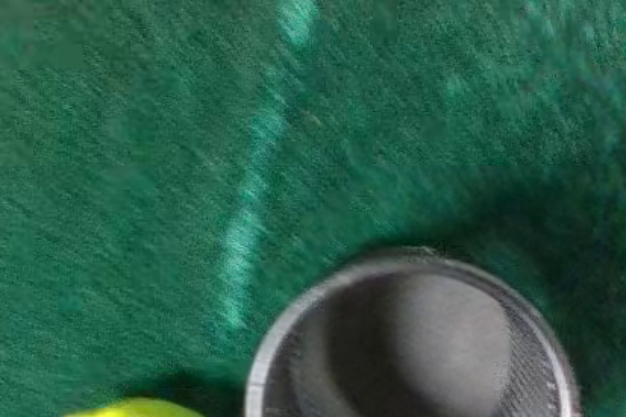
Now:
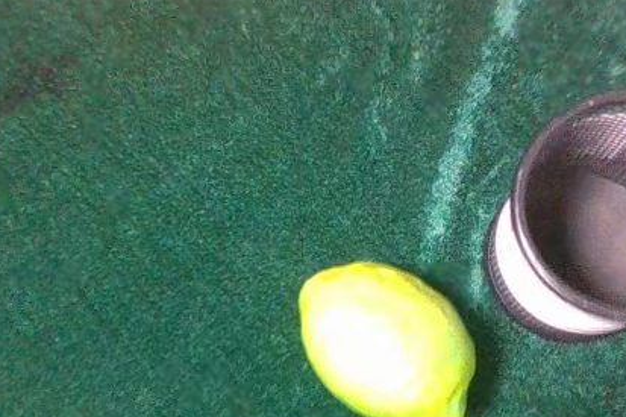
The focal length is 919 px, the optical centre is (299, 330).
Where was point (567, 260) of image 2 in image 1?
[394, 364]
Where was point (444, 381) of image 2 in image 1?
out of view
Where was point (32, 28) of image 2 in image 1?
out of view
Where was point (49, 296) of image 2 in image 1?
out of view
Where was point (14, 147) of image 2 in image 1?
out of view
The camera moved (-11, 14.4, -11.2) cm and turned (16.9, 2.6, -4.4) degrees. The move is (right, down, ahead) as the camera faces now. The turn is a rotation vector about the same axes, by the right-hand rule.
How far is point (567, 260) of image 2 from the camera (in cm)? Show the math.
Match in image 1: (394, 364)
Lens distortion: small
Corrected for the turn = (394, 364) rotated by (-16.9, -2.6, 4.4) degrees = (342, 652)
Parallax in y = 652 - 260 = 392 px
Pixels from centre = 652 - 330 = 322 px
Depth = (focal length * move down - pixels from centre * move ahead) / parallax = (919 * 14.4 - 322 * (-11.2)) / 392 = (13233.6 - (-3606.4)) / 392 = 16840 / 392 = 43.0 cm
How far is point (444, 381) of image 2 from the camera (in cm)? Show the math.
Match in image 1: out of view, so can't triangulate
Estimated depth: about 38.1 cm
